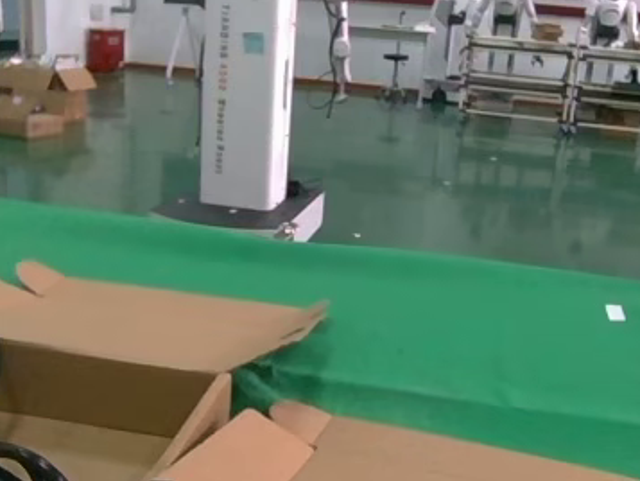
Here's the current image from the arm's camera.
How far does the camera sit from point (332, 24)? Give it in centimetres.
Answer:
approx. 274.9 centimetres
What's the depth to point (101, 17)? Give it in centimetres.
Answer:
approx. 692.9 centimetres
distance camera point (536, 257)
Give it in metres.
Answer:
approx. 3.132 metres
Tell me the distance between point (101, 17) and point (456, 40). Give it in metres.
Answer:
approx. 3.465 metres
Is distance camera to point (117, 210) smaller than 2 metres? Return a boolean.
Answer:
false
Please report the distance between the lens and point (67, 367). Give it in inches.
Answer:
approx. 18.5 inches
